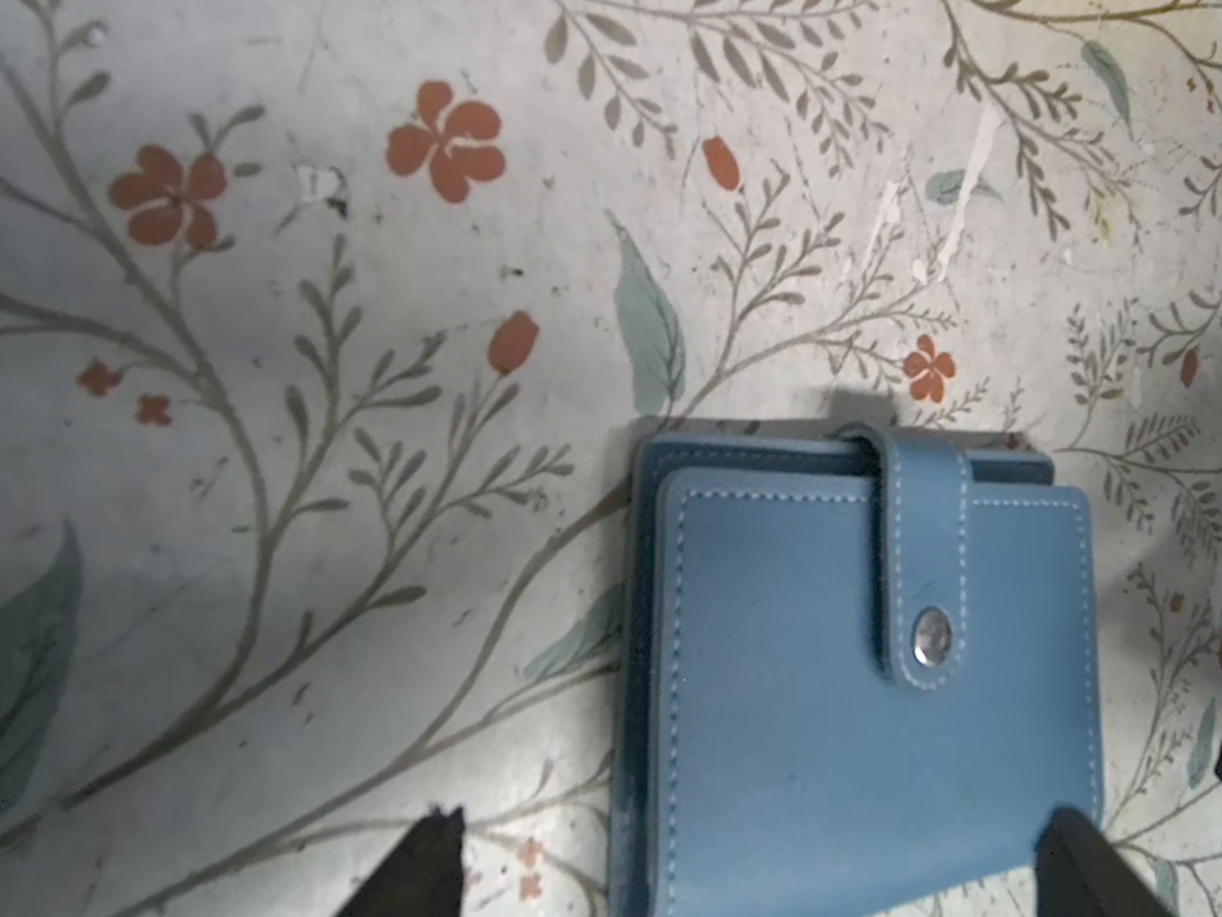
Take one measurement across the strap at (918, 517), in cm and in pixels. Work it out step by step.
Actual size ≈ 4.3 cm
Edges: (904, 429), (945, 681)
Size in pixels = √((945 − 904)² + (681 − 429)²) = 255 px
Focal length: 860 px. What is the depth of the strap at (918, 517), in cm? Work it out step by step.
Depth = focal length × actual size ÷ size in pixels = 860 × 4.3 ÷ 255 = 14.5 cm
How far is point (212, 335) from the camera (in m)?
0.11
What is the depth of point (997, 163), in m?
0.20
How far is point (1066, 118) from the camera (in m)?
0.21
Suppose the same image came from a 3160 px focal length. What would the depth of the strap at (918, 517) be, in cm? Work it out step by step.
Depth = focal length × actual size ÷ size in pixels = 3160 × 4.3 ÷ 255 = 53.3 cm
